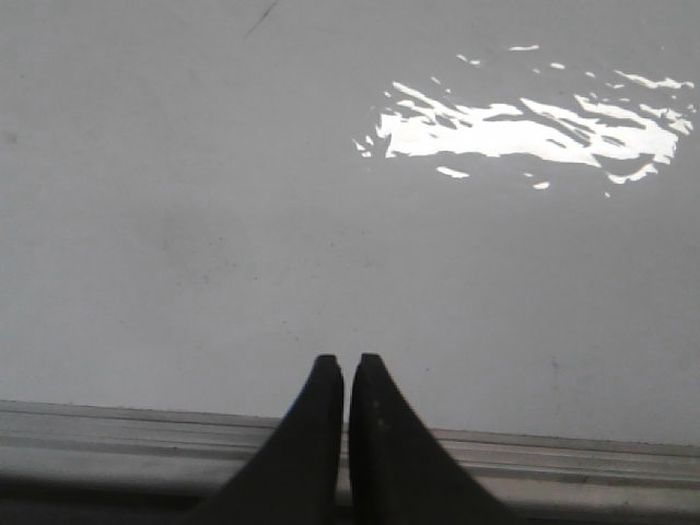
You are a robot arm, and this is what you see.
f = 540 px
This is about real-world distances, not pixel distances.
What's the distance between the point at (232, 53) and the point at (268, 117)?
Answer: 0.025 m
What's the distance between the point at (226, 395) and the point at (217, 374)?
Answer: 0.007 m
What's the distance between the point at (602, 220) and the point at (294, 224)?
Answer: 0.094 m
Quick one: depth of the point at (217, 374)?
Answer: 0.155 m
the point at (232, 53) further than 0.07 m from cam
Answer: yes
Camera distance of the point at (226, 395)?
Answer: 0.155 m
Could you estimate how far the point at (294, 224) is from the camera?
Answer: 0.165 m
